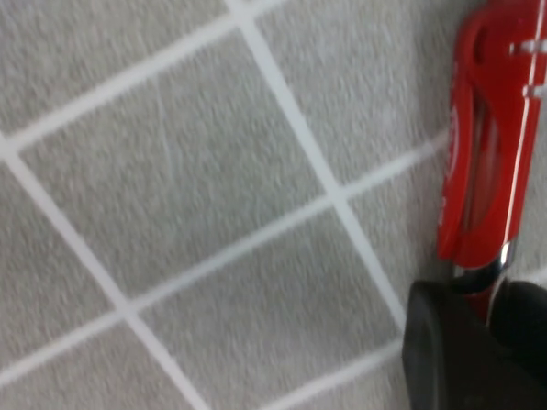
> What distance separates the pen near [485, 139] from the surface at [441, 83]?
14 millimetres.
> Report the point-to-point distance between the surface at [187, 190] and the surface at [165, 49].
25 millimetres.
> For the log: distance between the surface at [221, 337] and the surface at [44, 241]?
40 millimetres.
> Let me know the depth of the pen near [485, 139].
98 millimetres.
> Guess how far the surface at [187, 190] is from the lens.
103 millimetres.
